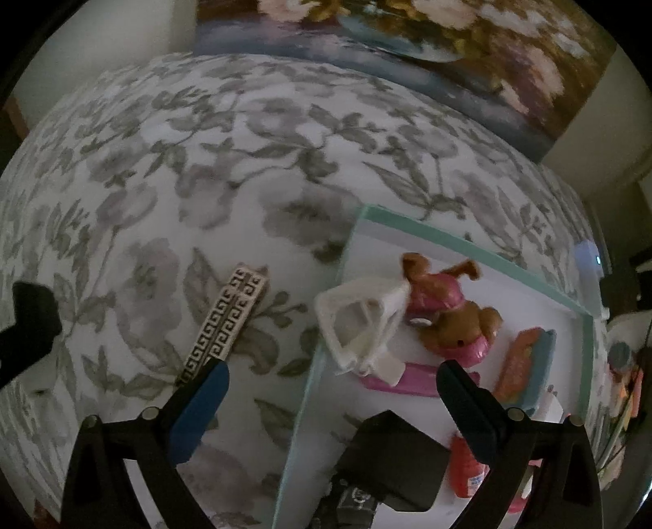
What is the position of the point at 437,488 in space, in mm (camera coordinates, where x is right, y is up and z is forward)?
(56, -110, 77)

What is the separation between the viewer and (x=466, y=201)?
20.0cm

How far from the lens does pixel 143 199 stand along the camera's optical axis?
156 millimetres

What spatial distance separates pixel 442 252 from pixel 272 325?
4.77 inches

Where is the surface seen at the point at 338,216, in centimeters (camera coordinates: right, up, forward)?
(0.8, 3.3, 17.0)

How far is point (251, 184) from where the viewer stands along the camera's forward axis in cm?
17.0

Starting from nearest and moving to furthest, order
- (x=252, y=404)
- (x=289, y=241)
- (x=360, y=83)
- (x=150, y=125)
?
(x=252, y=404) < (x=289, y=241) < (x=150, y=125) < (x=360, y=83)

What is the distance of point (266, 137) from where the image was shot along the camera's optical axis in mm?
190

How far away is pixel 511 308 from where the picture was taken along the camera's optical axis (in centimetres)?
16.3

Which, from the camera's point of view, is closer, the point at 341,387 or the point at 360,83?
the point at 341,387

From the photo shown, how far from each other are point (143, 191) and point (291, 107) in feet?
0.515

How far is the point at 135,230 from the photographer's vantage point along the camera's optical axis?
0.146 m

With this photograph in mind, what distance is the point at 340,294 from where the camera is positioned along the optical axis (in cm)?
11.8

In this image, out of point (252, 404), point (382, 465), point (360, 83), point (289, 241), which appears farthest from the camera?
point (360, 83)

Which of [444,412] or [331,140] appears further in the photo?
[331,140]

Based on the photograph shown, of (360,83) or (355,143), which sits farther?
(360,83)

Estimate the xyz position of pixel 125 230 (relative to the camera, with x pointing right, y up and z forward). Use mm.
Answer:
(-152, 30, 145)

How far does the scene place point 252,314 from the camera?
139 millimetres

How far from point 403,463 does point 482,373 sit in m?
0.093

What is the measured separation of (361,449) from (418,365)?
0.060 metres

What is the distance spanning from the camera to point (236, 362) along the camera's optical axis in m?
0.128

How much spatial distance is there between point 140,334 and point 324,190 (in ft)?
0.524

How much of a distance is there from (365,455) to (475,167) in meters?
0.278
